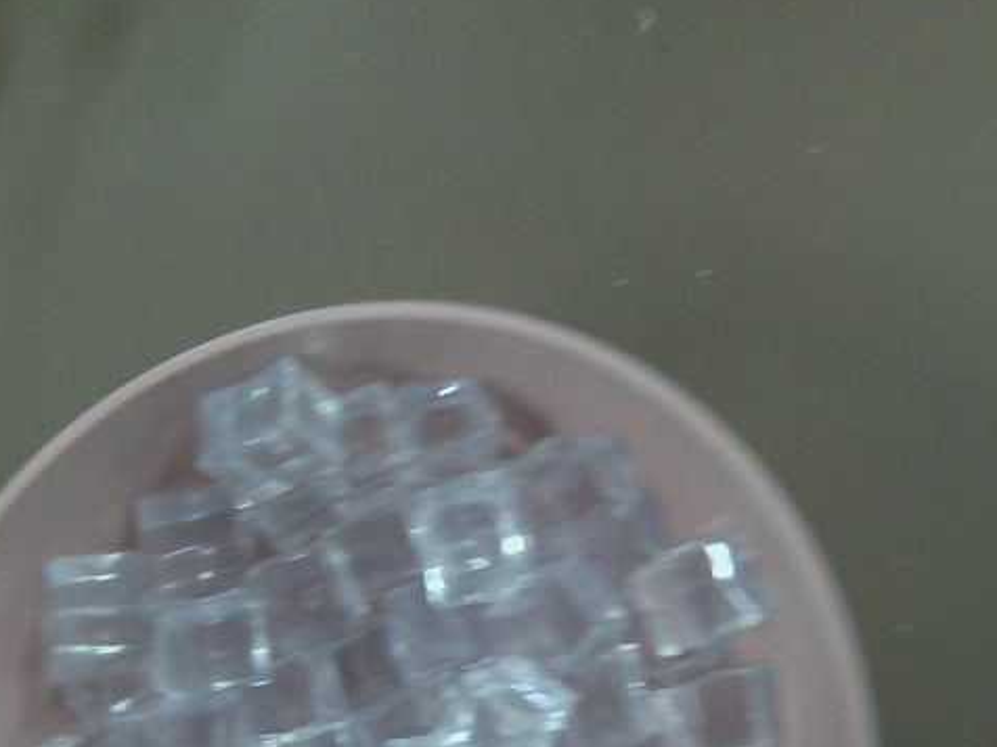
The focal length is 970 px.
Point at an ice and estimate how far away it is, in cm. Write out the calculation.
Position in the image: (719, 718)
Opposite edges: (663, 729), (774, 708)
Size in pixels = sqrt((774 - 663)**2 + (729 - 708)**2) = 113 px
Physical size ~ 2.5 cm
Distance from the camera = focal length * physical size / size in pixels = 970 * 2.5 / 113 = 21.5 cm
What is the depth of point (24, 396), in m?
0.309
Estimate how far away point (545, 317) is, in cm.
29.8
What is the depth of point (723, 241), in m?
0.295
